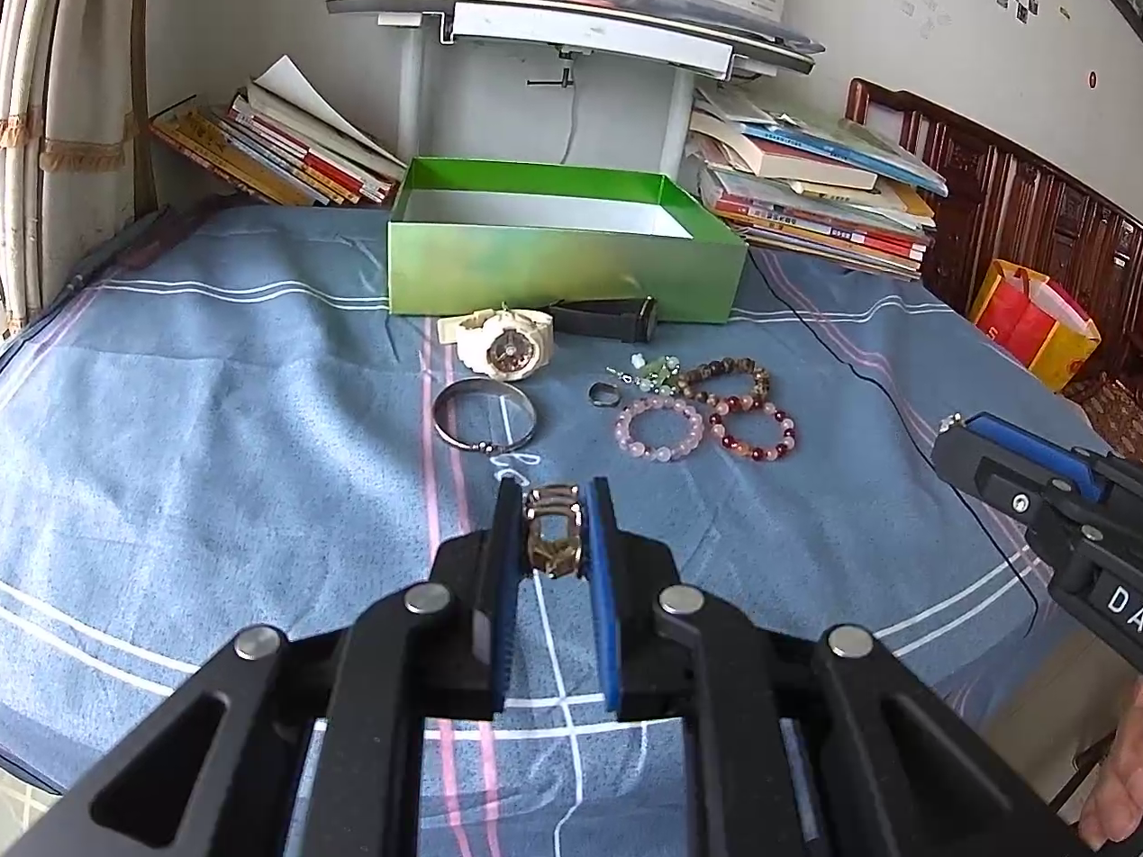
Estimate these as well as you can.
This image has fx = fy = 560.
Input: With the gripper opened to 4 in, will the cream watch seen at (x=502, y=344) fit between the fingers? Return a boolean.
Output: true
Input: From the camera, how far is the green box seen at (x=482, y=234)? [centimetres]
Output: I'd say 37.2 cm.
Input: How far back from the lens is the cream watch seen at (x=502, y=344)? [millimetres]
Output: The depth is 338 mm.
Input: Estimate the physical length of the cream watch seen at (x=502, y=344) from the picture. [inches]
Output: I make the cream watch seen at (x=502, y=344) about 2.4 in.
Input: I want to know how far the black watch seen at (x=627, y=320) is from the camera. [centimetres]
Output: Looks like 39.0 cm.
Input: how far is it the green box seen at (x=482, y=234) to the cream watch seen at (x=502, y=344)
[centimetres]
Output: They're about 8.5 cm apart.
